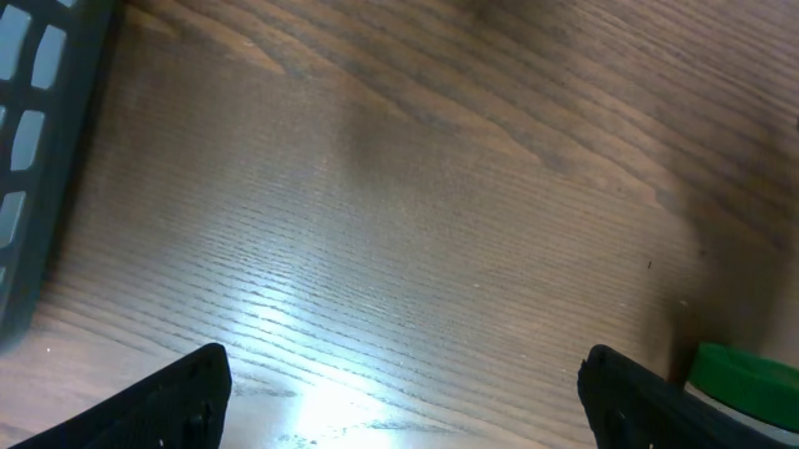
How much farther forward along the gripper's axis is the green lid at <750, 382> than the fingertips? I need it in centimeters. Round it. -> 9
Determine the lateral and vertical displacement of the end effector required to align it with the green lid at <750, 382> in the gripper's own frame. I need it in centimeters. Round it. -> right: 19; down: 10
